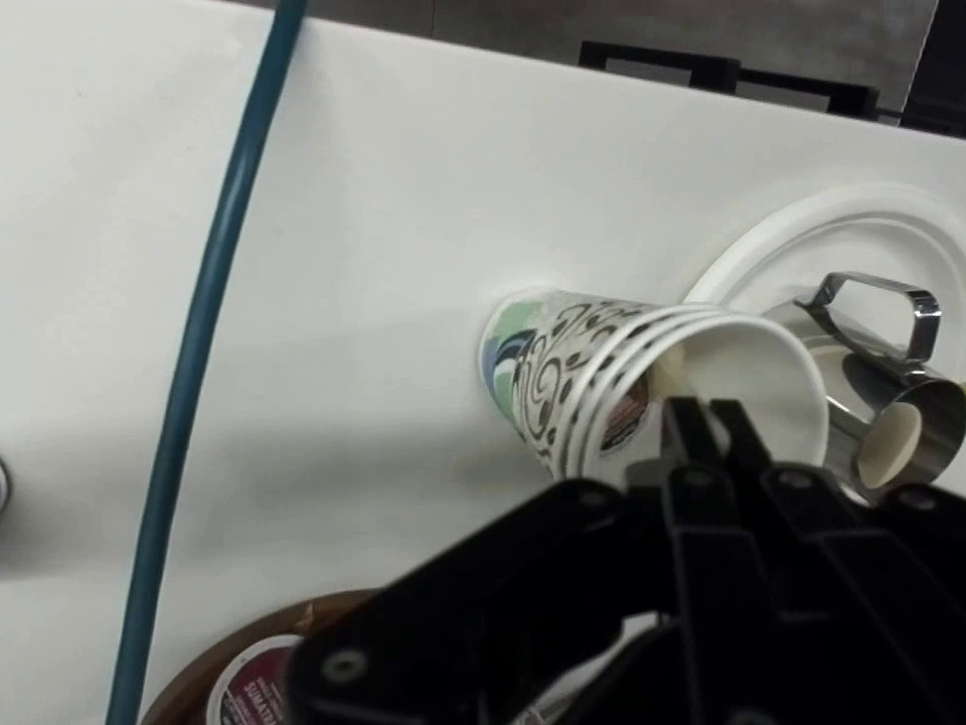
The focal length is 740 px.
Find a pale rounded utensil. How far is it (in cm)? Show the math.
Position in the image: (891, 442)
Edges: (861, 481), (915, 407)
Size in the image = sqrt((915 - 861)**2 + (481 - 407)**2) = 92 px
Actual size ~ 3.6 cm
Depth = focal length * actual size / size in the image = 740 * 3.6 / 92 = 29.0 cm
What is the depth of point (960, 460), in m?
0.501
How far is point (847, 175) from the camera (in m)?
0.365
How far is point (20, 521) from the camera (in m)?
0.287
